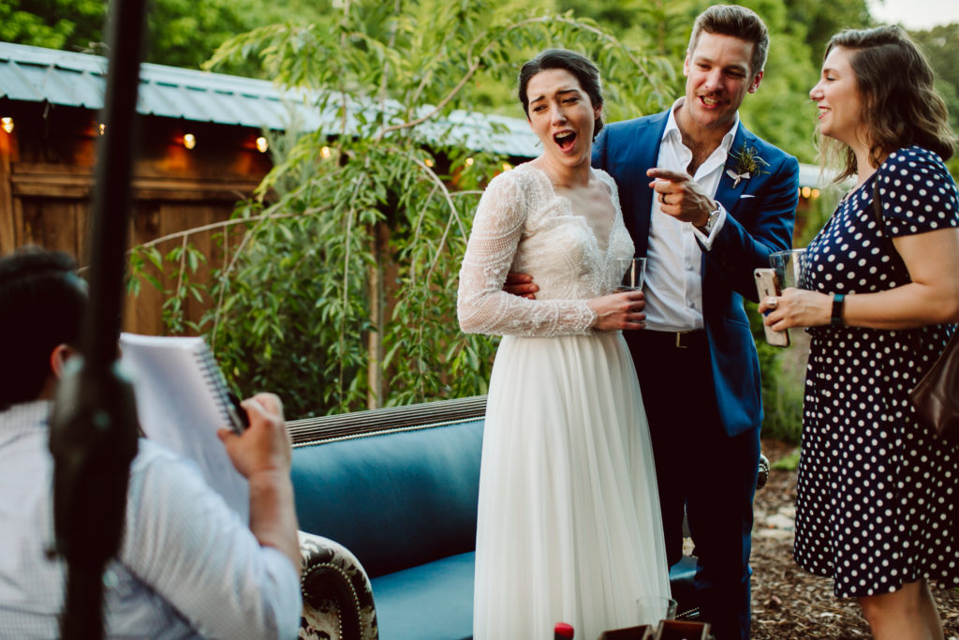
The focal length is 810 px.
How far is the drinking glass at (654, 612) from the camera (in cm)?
179.2
